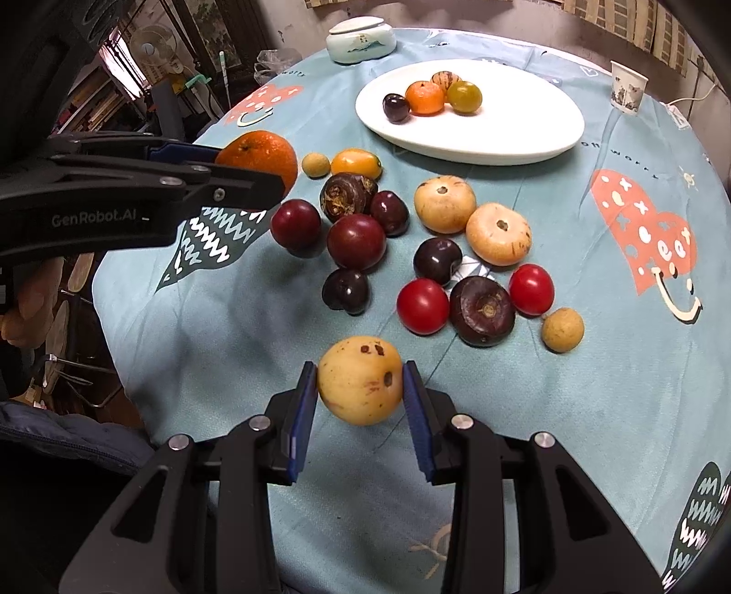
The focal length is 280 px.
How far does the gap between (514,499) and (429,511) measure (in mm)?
50

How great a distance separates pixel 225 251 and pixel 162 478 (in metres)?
0.23

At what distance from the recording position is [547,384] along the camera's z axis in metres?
0.14

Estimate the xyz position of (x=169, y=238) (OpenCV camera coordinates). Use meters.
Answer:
(-0.057, -0.018, 0.067)

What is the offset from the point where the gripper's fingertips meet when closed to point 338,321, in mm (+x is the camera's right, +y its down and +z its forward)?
(-17, -21, 57)

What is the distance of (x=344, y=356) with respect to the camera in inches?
4.29

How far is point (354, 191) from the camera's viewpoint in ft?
0.65

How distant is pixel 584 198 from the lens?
0.18 m

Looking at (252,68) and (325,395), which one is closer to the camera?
(325,395)

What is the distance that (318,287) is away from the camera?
0.20 m

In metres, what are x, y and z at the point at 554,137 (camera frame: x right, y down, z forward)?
(0.196, -0.164, 0.201)

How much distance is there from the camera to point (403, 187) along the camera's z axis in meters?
0.22

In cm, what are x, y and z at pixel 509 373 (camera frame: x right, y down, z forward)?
(8.9, 4.5, 14.9)

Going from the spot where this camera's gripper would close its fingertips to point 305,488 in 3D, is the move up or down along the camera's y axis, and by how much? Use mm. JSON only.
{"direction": "down", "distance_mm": 82}

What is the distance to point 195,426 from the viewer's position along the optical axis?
17.4 cm

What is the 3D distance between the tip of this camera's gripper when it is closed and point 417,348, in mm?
51

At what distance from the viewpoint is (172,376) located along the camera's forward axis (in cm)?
19.7

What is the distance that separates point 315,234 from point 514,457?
191 mm

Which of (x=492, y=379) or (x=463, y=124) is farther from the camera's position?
(x=463, y=124)

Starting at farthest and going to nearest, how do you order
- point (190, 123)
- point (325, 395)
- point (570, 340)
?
point (190, 123) > point (570, 340) > point (325, 395)

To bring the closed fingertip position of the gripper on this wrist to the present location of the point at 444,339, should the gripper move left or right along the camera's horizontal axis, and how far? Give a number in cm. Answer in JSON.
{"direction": "right", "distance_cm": 5.0}

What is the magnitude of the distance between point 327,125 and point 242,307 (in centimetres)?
24.2

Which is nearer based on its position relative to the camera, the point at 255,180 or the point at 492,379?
the point at 255,180

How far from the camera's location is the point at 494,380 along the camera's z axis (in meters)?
0.15

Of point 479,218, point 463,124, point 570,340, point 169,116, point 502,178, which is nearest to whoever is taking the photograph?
point 570,340

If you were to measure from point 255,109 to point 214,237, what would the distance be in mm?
289

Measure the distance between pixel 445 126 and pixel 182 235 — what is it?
31.5 cm
